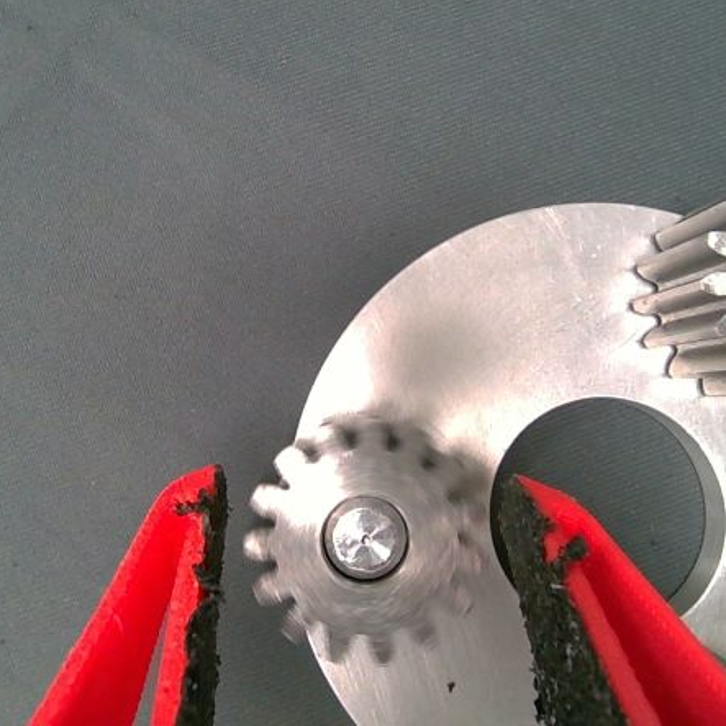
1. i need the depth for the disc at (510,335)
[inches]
about 5.4 in
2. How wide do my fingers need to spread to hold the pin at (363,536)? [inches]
about 0.6 in
